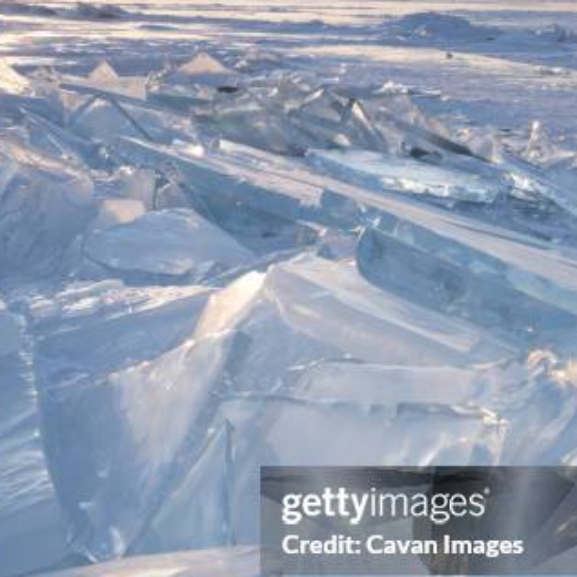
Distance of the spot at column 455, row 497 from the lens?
2.13 meters
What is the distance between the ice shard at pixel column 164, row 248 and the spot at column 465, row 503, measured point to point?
1.93 meters
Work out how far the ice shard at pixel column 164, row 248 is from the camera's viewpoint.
3.83 meters
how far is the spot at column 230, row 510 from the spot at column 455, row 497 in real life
0.41 meters
